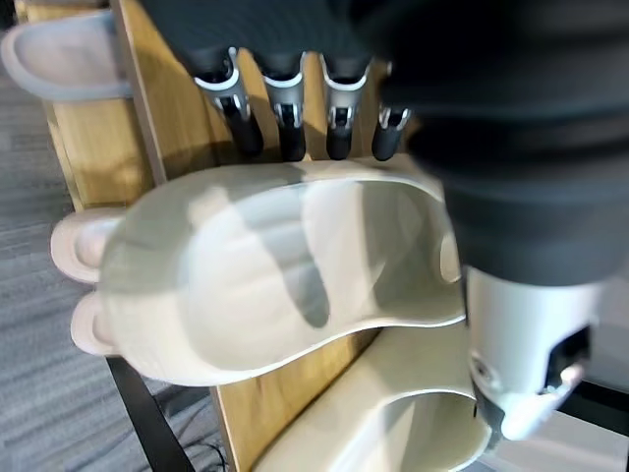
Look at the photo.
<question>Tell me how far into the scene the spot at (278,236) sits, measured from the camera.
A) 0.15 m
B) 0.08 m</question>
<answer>A)</answer>
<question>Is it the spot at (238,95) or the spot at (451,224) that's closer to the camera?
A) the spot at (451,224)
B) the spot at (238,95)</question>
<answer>A)</answer>
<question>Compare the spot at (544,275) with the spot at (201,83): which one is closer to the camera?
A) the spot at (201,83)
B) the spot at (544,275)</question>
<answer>B)</answer>
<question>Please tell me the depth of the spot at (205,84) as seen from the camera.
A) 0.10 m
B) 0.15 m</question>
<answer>A)</answer>
